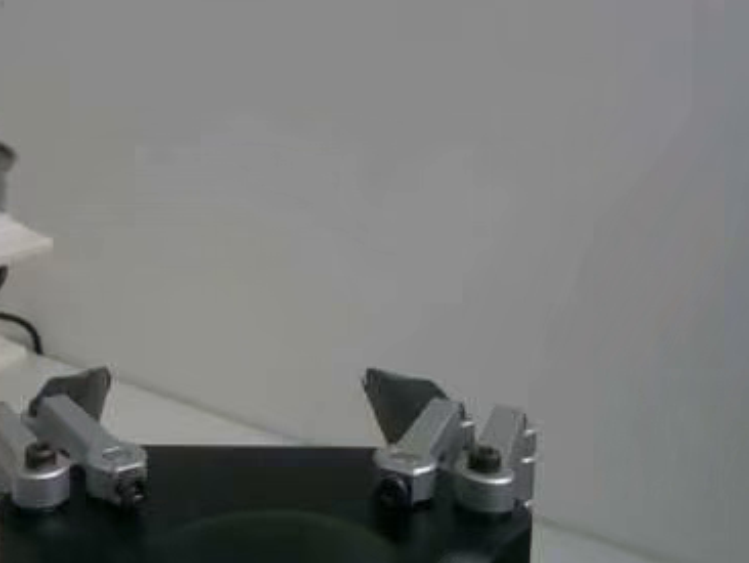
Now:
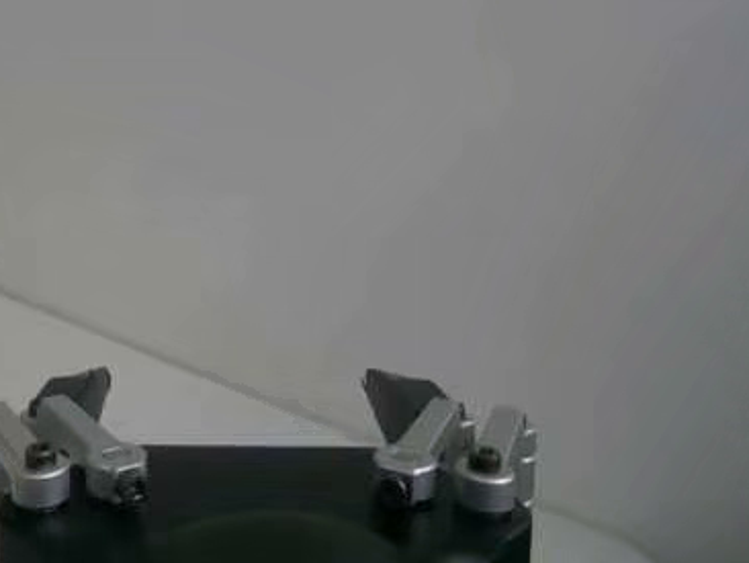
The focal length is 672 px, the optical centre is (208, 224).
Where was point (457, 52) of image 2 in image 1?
[548, 109]
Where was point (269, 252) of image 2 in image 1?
[374, 320]
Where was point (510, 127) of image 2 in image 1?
[612, 179]
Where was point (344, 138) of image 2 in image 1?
[441, 202]
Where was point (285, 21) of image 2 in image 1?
[369, 95]
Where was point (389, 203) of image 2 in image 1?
[494, 263]
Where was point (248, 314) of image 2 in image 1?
[359, 382]
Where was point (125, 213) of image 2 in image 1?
[227, 292]
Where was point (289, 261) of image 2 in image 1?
[396, 327]
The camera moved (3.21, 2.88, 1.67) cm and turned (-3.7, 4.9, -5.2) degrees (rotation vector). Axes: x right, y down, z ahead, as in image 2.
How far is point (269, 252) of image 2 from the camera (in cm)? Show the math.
In image 1: (374, 320)
Lens distortion: small
With the camera's turn undone = (374, 320) rotated by (3.7, -4.9, 5.2) degrees = (306, 287)
Parallax in x = 306 − 269 = 37 px
Pixels from centre = 306 − 208 = 98 px
Depth = (focal length × move right − pixels from centre × move ahead) ÷ parallax = (672 × 3.21 − 98 × 1.67) ÷ 37 = (2157.12 − 163.66) ÷ 37 = 1993.46 ÷ 37 = 53.9 cm
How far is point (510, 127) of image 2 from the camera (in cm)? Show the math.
In image 1: (612, 179)
Lens distortion: small
With the camera's turn undone = (612, 179) rotated by (3.7, -4.9, 5.2) degrees = (543, 171)
Parallax in y = 171 − 127 = 44 px
Pixels from centre = 171 − 224 = -53 px
Depth = (focal length × move down − pixels from centre × move ahead) ÷ parallax = (672 × 2.88 − (-53) × 1.67) ÷ 44 = (1935.36 − (-88.51)) ÷ 44 = 2023.87 ÷ 44 = 46.0 cm
